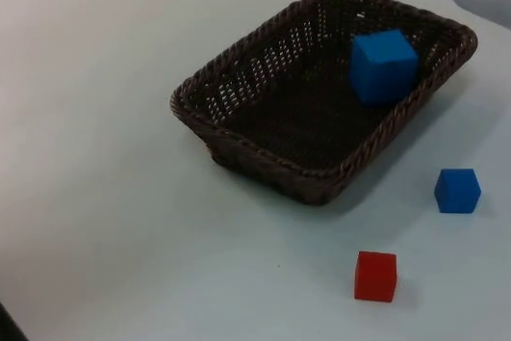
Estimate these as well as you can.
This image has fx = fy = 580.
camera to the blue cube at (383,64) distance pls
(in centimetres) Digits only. 57.7
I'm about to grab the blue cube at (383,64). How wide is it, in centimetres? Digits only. 7.0
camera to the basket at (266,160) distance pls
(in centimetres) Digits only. 48.4
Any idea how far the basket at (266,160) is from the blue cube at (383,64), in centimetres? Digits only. 18.4
